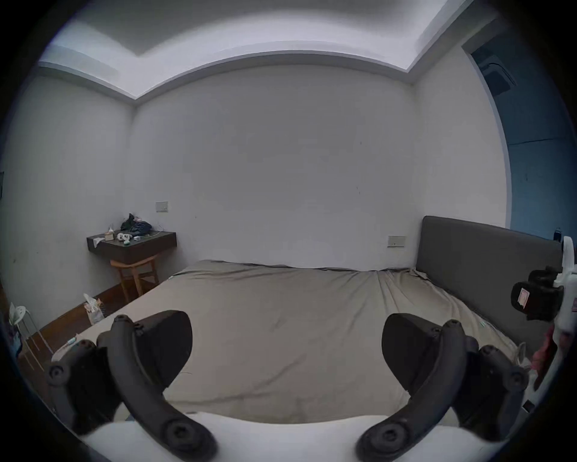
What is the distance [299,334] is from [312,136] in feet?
4.285

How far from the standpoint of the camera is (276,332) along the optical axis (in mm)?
629

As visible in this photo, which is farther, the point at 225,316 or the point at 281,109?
the point at 281,109

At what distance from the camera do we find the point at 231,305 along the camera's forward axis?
2.606 ft

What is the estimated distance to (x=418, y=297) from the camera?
813 millimetres

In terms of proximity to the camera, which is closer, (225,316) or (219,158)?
(225,316)

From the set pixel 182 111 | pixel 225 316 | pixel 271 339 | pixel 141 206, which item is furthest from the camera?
pixel 141 206

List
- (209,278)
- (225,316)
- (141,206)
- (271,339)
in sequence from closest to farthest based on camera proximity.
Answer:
(271,339) < (225,316) < (209,278) < (141,206)

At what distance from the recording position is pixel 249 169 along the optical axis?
4.172ft

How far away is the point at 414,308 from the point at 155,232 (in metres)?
2.159

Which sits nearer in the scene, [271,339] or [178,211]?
[271,339]

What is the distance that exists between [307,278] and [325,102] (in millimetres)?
1407

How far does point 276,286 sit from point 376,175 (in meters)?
1.121

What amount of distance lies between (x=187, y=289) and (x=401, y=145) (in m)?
1.941

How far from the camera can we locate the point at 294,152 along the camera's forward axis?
4.015ft

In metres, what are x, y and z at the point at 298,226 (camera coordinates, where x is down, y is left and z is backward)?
(-0.039, -0.076, -1.317)

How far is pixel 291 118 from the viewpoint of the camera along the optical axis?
117.8cm

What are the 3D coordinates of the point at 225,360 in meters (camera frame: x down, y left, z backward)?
(0.441, 0.216, -0.449)

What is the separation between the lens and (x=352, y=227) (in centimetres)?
128.6

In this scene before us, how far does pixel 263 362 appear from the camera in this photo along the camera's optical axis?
0.461 meters

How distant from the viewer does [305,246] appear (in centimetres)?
133.8

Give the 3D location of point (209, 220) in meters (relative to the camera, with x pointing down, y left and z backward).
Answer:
(-0.092, 0.679, -1.366)

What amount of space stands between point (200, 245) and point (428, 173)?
2.155 m
